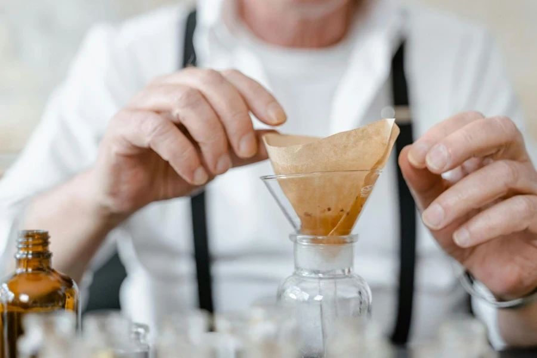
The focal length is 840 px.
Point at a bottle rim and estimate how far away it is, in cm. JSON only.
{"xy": [323, 239], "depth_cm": 57.1}
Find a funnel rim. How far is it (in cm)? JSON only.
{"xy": [319, 172], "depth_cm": 56.6}
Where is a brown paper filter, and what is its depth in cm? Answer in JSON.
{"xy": [331, 174], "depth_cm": 56.6}
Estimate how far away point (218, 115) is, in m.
0.686
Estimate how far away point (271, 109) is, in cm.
68.2
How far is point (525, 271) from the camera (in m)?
0.715
